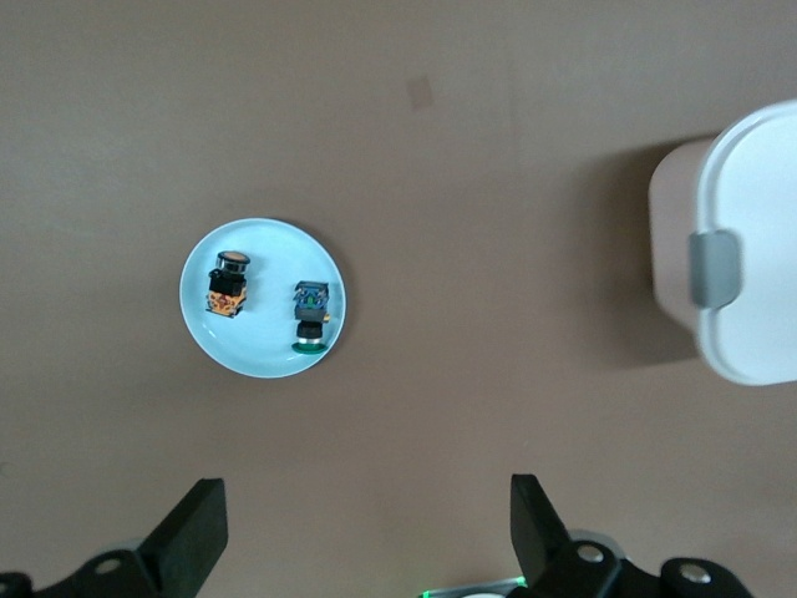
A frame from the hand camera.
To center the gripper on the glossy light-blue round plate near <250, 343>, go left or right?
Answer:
left
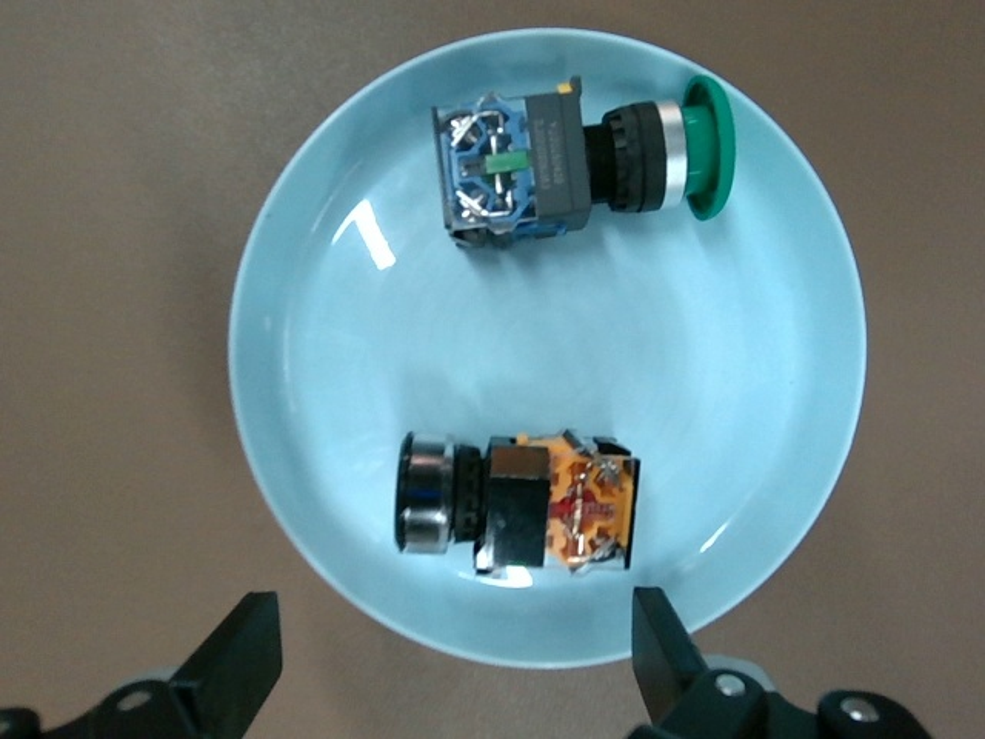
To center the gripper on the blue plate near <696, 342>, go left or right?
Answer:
right
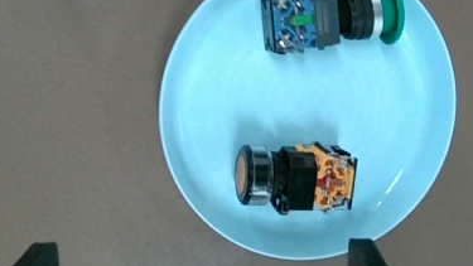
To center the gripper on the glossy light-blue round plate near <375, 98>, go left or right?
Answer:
right
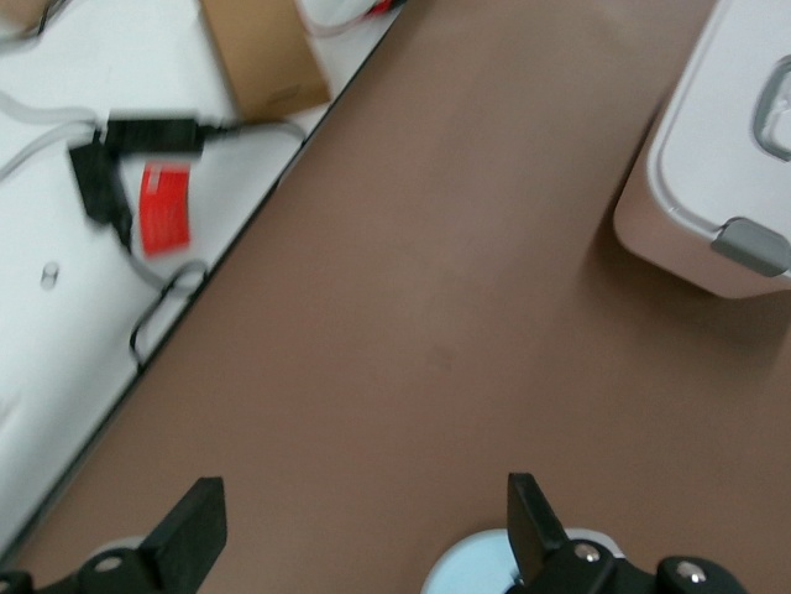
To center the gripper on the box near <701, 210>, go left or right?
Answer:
right
